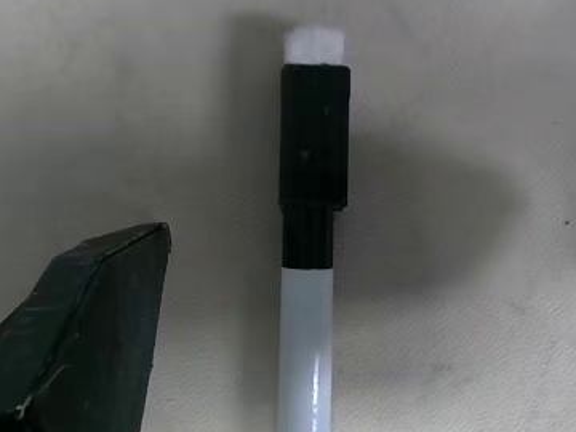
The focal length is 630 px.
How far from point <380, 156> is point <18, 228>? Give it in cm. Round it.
6 centimetres
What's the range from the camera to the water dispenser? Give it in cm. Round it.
No water dispenser in view, so I can't say.
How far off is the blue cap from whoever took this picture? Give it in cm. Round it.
I can't find the blue cap in this picture.
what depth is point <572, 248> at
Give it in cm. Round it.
12 centimetres
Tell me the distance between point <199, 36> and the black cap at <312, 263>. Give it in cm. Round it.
5 centimetres
